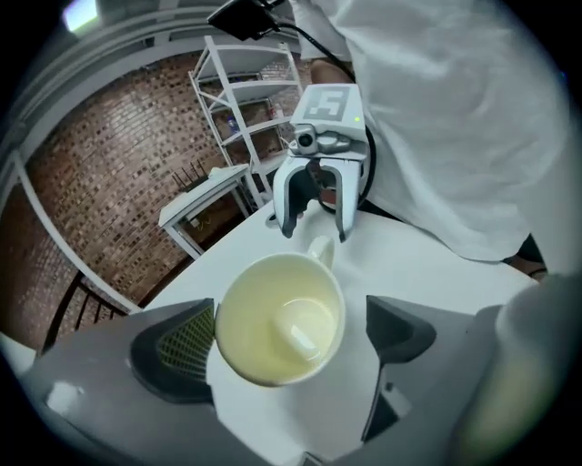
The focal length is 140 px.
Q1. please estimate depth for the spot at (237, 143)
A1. 1.690 m

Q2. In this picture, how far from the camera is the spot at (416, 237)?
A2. 0.176 m

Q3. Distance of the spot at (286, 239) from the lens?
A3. 0.255 m

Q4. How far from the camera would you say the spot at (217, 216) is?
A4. 1.807 m

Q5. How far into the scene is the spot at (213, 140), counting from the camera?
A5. 1.490 m

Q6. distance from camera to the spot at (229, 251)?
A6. 0.274 m

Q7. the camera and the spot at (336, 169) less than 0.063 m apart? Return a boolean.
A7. false

